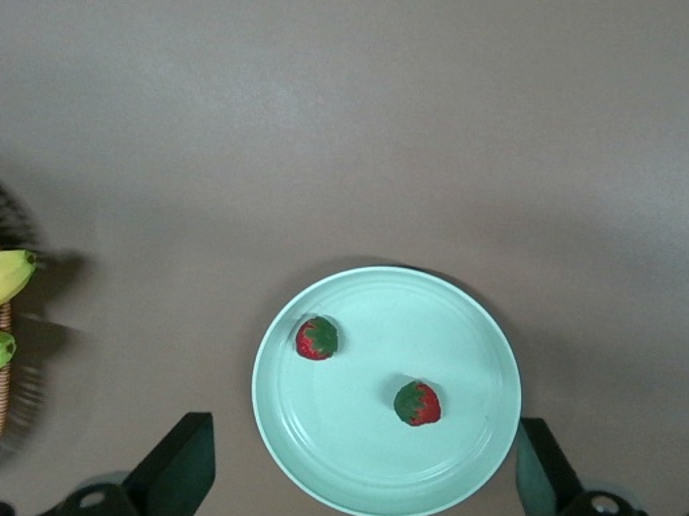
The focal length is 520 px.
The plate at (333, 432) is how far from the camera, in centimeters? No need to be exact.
Roughly 41 cm.

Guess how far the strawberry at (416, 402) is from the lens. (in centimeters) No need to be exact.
Close to 37 cm.

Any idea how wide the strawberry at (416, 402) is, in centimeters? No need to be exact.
Around 3 cm across.

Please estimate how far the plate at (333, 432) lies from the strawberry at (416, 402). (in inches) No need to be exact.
Straight line: 3 in.

